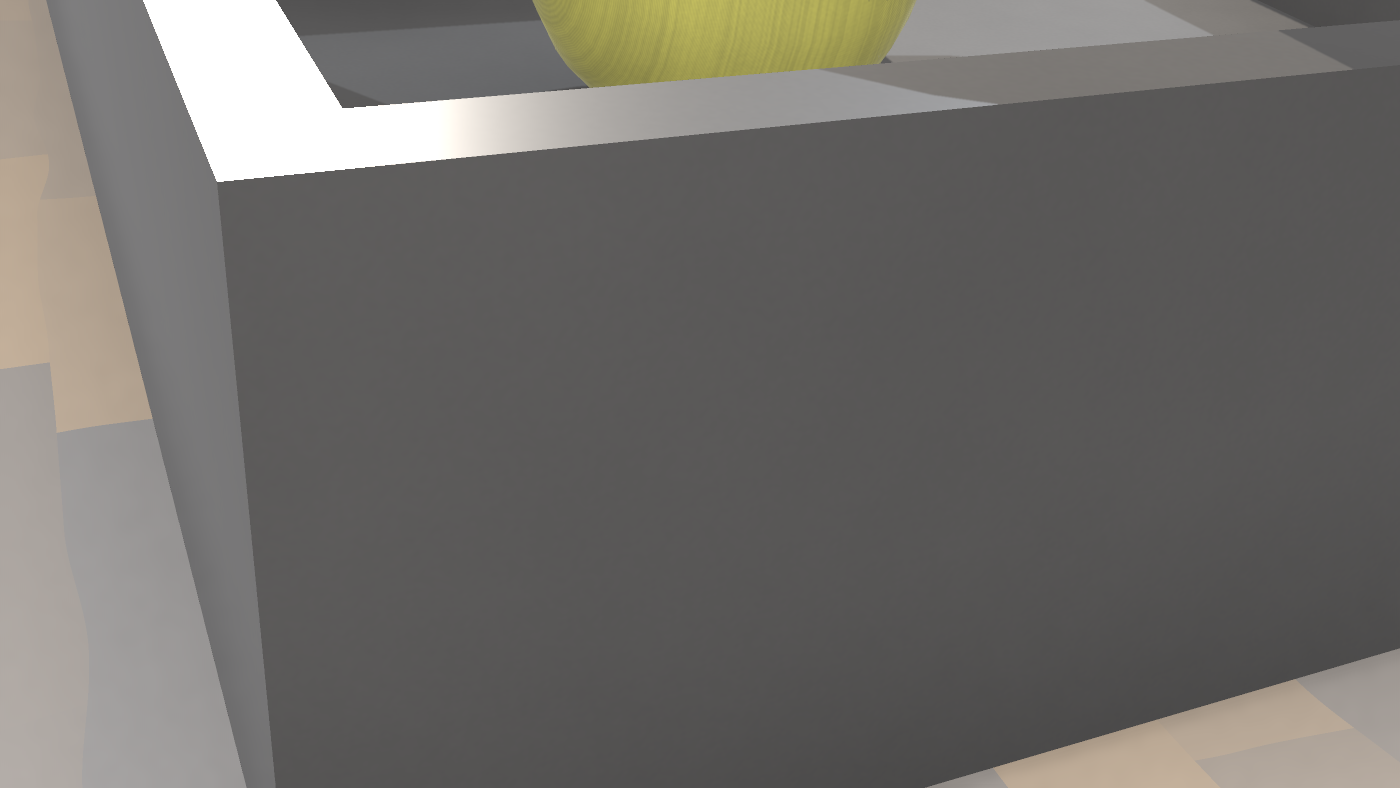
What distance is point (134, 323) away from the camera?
21.0 cm

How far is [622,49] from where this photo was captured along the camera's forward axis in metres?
0.26

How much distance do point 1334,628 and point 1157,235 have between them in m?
0.07

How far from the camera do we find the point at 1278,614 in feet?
0.56

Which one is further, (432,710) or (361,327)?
(432,710)

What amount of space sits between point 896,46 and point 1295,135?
22.4 cm

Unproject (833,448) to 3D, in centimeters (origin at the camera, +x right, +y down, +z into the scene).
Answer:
(1.1, 0.5, 12.8)

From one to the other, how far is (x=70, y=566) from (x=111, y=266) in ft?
0.25

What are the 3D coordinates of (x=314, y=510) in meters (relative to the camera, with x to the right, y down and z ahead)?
(-0.028, 0.008, 0.110)

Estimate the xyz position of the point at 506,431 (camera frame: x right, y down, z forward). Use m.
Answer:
(-0.014, 0.003, 0.114)

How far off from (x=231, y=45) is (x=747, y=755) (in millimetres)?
77

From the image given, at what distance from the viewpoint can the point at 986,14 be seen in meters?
0.37

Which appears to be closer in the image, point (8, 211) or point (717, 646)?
point (717, 646)

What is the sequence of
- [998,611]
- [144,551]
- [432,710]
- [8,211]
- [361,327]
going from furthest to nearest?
[8,211] > [144,551] > [998,611] > [432,710] > [361,327]

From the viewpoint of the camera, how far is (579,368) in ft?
0.37

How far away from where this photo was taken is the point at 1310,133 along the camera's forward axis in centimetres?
13.2

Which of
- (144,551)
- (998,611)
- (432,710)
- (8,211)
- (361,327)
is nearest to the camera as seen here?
(361,327)

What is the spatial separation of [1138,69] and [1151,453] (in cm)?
3.8

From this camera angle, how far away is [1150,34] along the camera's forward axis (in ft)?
1.21

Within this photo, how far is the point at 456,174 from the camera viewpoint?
10.1cm

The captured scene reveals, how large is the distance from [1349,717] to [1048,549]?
5.5 centimetres

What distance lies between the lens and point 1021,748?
16.2cm
